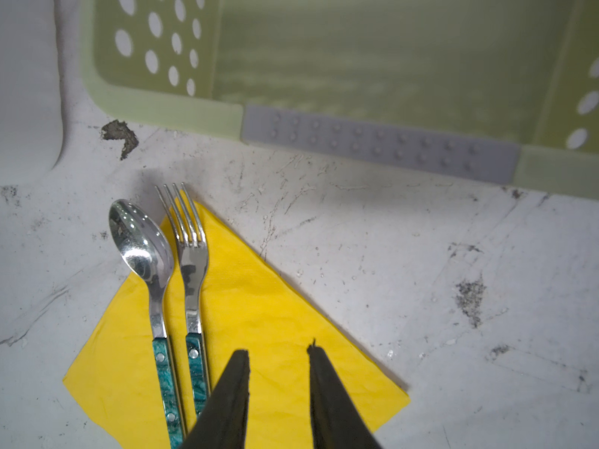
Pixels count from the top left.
Prompt: From the camera's view, to sweep the handle seen at column 161, row 343 away from the gripper, do you sweep to the right? Answer in JSON.
Response: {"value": "no"}

Prompt: Seen from the wrist camera, if the handle seen at column 161, row 343 were carried over to a box held by the gripper, which way would the handle seen at column 161, row 343 move, left or right? Answer in JSON.
Response: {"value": "right"}

Prompt: A card covers exactly one half of the image, right or left. Which half must it be if the part of the pale green basket seen at column 423, row 85 is hidden? Answer in JSON.
Response: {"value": "right"}

